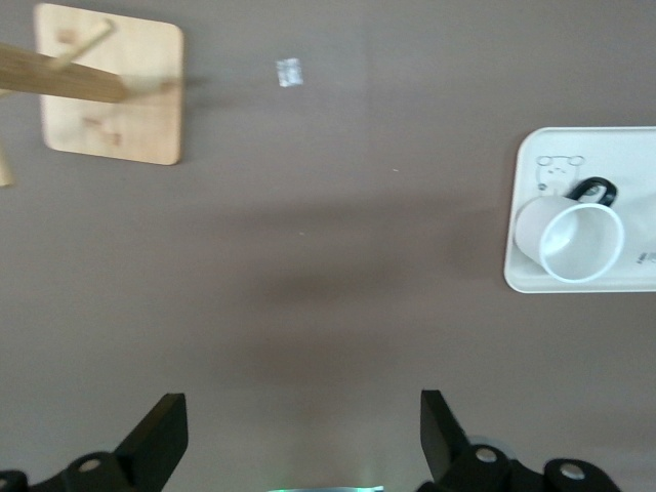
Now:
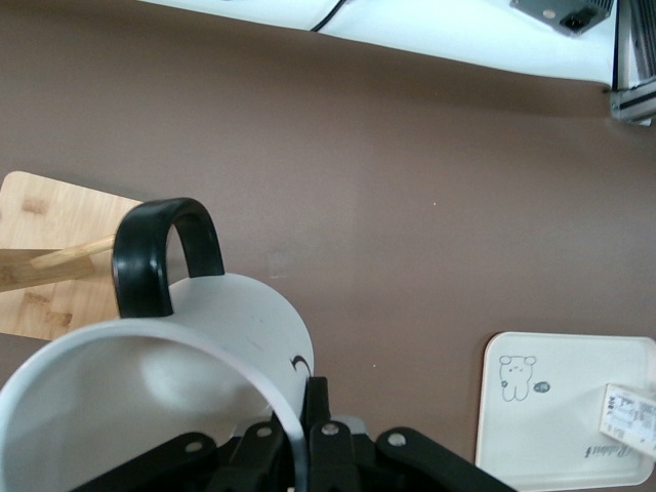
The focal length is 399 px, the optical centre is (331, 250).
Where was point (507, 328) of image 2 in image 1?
[544, 124]
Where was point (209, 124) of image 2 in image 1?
out of view
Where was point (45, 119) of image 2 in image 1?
out of view
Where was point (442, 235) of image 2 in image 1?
[468, 19]
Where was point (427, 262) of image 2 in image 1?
[450, 54]
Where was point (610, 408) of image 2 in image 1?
out of view
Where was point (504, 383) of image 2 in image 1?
[542, 186]
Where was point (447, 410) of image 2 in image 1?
[474, 213]
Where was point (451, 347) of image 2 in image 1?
[479, 149]
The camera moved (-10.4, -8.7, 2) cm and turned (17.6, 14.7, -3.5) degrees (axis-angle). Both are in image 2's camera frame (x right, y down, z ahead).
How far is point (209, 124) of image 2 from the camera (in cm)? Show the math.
In image 1: out of view, so can't triangulate
Depth ≈ 44.8 cm
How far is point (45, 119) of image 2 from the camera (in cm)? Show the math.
In image 1: out of view, so can't triangulate
Depth ≈ 40.8 cm
